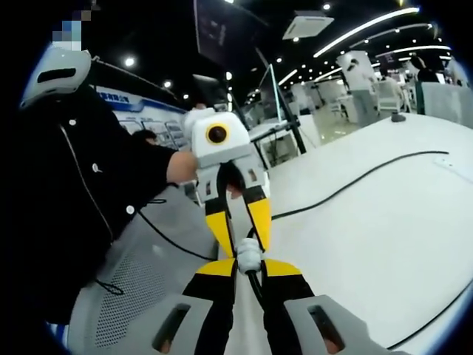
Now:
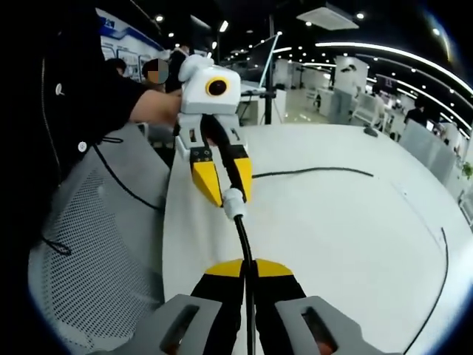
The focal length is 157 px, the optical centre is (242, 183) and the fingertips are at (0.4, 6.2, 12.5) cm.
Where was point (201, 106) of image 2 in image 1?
[212, 156]
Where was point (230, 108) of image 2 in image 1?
[240, 150]
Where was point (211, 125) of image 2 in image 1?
[231, 172]
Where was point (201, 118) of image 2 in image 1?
[219, 168]
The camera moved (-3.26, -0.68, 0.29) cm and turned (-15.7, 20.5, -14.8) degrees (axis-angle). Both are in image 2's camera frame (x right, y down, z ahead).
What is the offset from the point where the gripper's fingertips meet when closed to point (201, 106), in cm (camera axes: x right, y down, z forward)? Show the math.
Same point in image 1: (212, 156)
Lens distortion: too large to triangulate
Estimated depth ≈ 17.5 cm
Right of the camera ≈ -5.2 cm
Down from the camera ≈ -9.7 cm
Offset = (right, down, depth) - fingertips = (-5.2, -9.7, 17.5) - (0.4, 6.2, 12.5) = (-5.6, -15.9, 5.0) cm
Between the fingers? no
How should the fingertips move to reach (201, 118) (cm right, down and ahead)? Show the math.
Same point in image 1: (219, 168)
Lens distortion: too large to triangulate
Estimated depth ≈ 19.0 cm
Right of the camera ≈ -5.5 cm
Down from the camera ≈ -8.6 cm
Offset = (right, down, depth) - fingertips = (-5.5, -8.6, 19.0) - (0.4, 6.2, 12.5) = (-5.9, -14.8, 6.5) cm
Between the fingers? no
